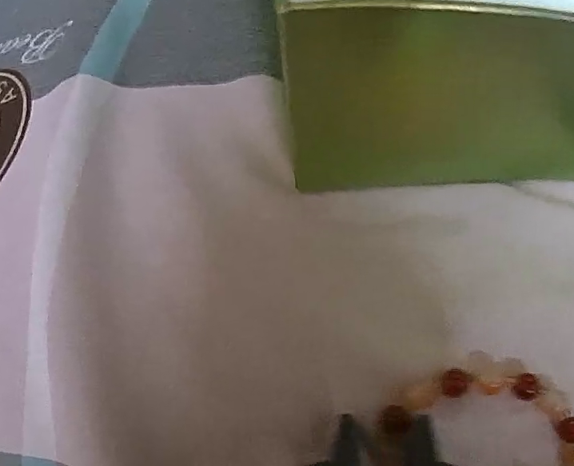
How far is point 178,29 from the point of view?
18.8cm

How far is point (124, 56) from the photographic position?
184 millimetres

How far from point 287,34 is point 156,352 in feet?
0.30

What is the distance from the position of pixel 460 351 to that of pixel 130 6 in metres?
0.20

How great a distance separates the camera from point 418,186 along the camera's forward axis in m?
0.15

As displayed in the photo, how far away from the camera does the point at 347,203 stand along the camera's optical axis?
5.82 inches

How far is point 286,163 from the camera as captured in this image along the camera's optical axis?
155mm

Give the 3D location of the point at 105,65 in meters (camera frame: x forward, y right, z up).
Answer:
(0.183, -0.075, 0.069)

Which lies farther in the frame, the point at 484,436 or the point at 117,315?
the point at 117,315

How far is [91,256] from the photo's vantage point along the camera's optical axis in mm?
148

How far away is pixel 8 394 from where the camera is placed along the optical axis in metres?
0.13

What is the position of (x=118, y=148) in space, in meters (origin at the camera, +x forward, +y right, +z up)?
(0.164, -0.059, 0.031)

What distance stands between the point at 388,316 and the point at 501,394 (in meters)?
0.04

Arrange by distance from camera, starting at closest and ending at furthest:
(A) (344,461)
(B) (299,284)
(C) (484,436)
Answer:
(A) (344,461) → (C) (484,436) → (B) (299,284)

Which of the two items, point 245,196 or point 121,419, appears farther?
point 245,196

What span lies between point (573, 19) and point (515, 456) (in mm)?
111

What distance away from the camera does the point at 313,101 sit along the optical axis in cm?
11.1
